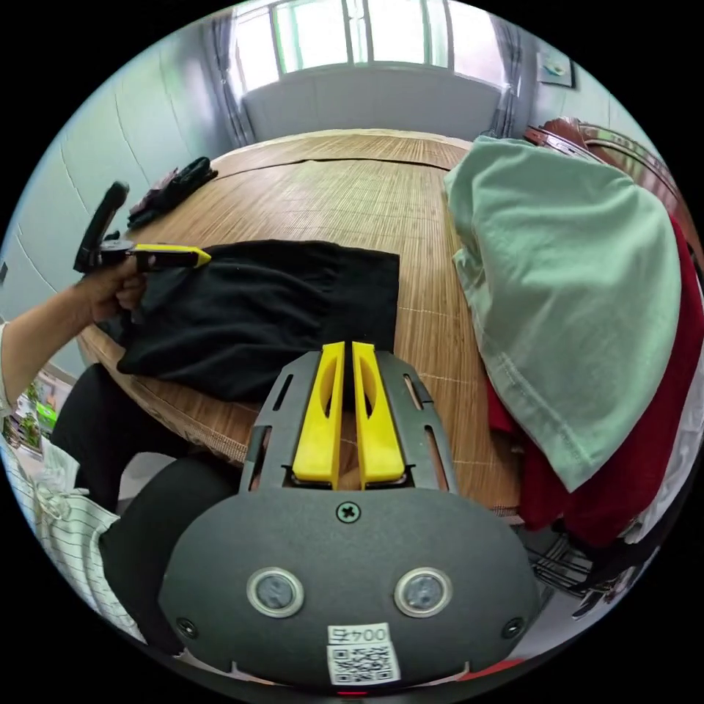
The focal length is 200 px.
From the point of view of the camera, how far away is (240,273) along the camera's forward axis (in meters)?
0.25

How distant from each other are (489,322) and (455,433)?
0.11 meters

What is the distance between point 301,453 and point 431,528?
0.05 m

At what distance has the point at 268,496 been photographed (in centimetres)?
4.7

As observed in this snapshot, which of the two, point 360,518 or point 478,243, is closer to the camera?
point 360,518

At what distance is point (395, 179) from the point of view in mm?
424

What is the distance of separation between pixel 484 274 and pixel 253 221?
46.7 centimetres

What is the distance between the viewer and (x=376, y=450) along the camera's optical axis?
0.07 metres

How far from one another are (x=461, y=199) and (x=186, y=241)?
2.031ft

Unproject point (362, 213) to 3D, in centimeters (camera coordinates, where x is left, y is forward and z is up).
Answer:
(-2.0, 34.5, 28.3)

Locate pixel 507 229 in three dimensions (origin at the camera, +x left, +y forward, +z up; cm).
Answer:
(-14.2, 13.2, 11.7)

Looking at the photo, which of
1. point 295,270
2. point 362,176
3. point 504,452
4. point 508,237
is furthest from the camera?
point 362,176

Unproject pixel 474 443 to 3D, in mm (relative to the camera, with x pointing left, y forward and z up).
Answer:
(-119, 168, -83)

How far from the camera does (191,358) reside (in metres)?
0.20

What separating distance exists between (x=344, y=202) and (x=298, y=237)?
0.16m

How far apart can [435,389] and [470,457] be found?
77 millimetres

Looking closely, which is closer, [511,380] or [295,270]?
[511,380]

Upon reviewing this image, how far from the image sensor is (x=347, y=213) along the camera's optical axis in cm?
34.8

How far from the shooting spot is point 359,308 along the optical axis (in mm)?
216

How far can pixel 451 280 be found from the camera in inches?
10.08

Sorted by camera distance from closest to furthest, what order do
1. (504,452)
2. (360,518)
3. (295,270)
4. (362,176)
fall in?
(360,518) → (504,452) → (295,270) → (362,176)

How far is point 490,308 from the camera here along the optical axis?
160 mm

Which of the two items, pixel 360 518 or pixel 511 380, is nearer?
pixel 360 518
